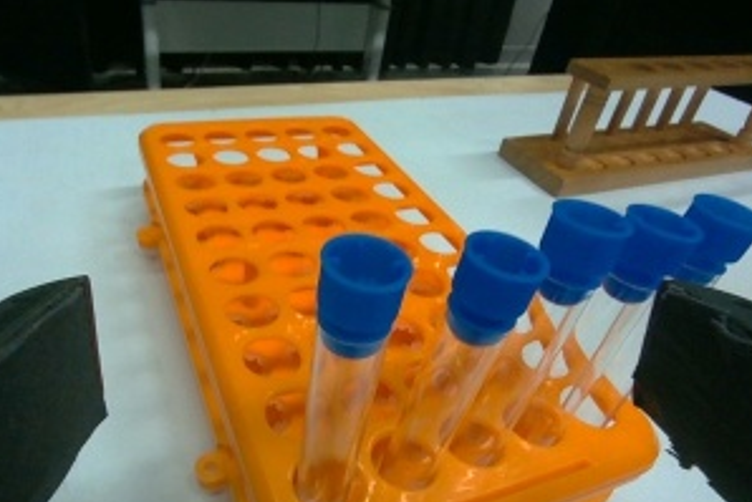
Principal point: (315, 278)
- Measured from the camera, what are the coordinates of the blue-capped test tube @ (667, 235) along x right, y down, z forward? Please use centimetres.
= [7.6, -0.9, 11.7]
